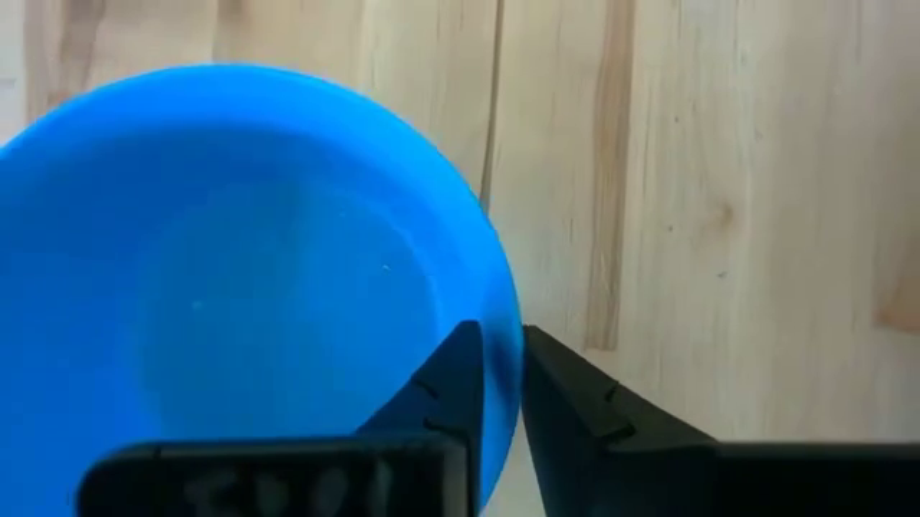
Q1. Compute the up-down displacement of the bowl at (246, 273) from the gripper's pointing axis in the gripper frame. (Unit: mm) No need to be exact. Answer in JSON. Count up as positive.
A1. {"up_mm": 8}

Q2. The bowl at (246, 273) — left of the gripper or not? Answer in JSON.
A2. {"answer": true}

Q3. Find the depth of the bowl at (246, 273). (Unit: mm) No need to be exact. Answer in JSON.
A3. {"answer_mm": 129}

